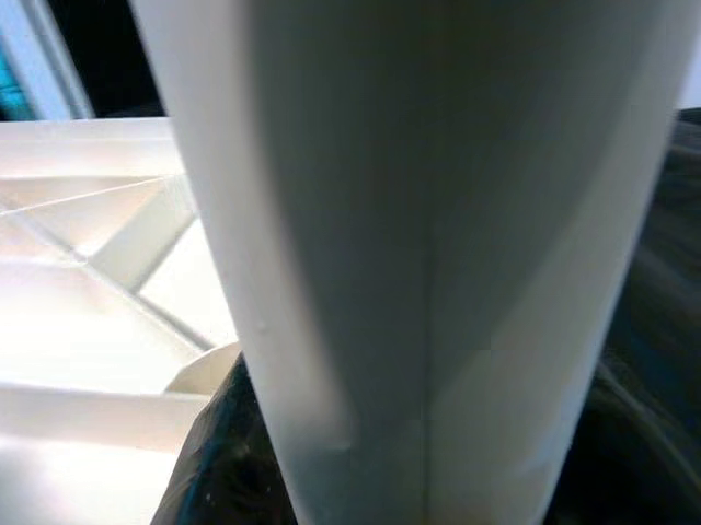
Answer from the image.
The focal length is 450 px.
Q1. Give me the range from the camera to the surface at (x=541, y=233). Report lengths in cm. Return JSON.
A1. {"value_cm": 6.3}

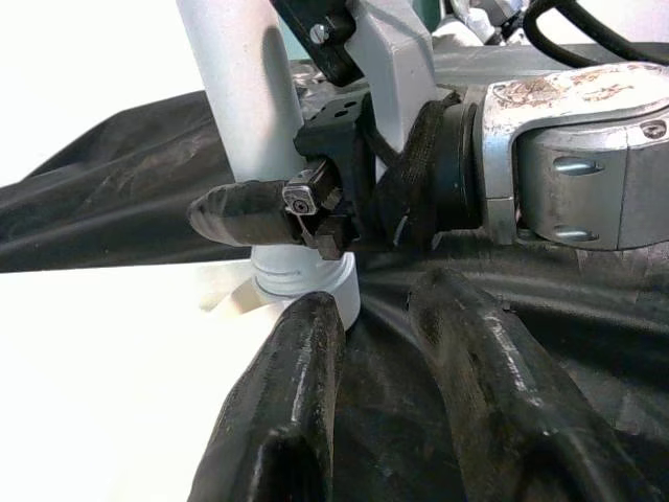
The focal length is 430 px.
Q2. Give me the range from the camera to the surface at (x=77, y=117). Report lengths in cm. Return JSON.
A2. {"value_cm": 55.6}

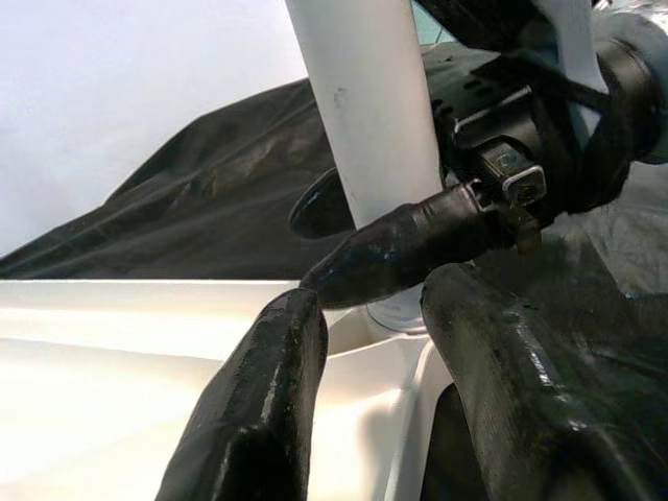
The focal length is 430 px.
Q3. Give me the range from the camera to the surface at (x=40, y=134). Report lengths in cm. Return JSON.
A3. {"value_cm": 49.3}

